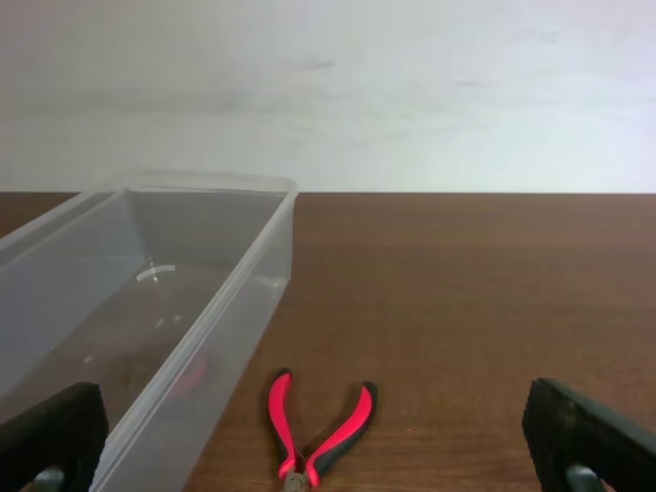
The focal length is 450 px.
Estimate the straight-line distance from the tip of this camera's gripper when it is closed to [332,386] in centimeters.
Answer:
23.8

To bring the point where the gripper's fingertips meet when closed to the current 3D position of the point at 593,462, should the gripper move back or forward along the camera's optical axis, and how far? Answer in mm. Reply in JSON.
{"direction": "back", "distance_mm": 20}

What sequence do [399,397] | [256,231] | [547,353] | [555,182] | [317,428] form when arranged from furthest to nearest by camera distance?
[555,182] → [256,231] → [547,353] → [399,397] → [317,428]

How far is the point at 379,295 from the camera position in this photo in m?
0.418

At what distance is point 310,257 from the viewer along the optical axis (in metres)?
0.479

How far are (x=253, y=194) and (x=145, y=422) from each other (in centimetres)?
23.7

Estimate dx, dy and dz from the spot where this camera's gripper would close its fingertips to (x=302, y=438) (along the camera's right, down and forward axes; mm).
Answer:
(-13, 90, 191)

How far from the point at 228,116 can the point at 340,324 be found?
1.148 feet

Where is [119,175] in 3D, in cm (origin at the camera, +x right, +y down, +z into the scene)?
(-30.5, -10.3, 64.1)

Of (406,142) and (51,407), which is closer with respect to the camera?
(51,407)

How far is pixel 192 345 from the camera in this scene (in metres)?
0.225

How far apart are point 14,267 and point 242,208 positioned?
18.1 centimetres

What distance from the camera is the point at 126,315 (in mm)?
394

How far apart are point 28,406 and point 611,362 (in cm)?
43.2

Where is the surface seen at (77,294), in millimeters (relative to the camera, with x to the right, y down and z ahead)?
(-218, 42, 378)

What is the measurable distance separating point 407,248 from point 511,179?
0.223 meters

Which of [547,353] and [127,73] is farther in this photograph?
[127,73]

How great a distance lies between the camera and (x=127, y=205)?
0.430 metres

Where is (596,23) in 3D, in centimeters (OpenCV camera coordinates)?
(31.2, -25.8, 51.8)

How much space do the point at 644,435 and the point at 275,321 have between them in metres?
0.333

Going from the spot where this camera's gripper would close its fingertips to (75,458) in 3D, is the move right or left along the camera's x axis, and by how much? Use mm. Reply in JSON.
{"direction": "left", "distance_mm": 45}

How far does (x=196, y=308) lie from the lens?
40.3cm

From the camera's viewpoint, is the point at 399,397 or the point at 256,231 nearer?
the point at 399,397

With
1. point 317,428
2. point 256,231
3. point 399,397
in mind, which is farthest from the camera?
point 256,231

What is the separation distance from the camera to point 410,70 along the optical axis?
55.3 cm

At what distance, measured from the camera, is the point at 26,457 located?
69 mm

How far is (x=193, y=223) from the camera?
0.427 metres
